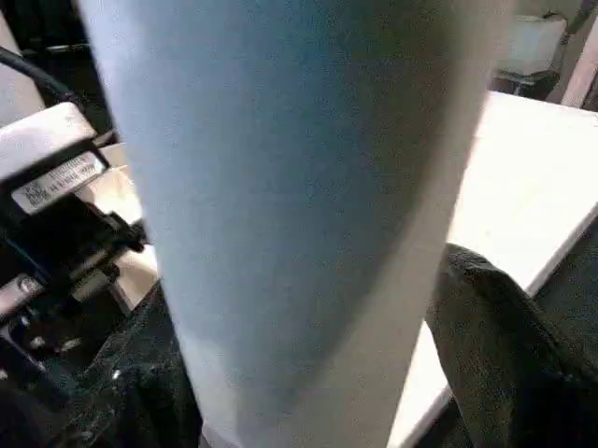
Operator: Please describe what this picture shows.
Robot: A large, smooth, pale object that narrows toward the bottom fills the centre of the view, with dark gripper parts around it and a white surface behind it.
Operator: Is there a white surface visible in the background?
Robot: Yes, a white surface is visible in the background.
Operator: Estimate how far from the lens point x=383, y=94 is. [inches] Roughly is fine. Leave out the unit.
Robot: 2
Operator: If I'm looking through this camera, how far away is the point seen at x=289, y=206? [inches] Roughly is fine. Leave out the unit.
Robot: 2
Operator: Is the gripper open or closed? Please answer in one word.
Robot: Open
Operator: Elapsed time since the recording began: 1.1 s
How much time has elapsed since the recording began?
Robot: The elapsed time is 1.1 s.
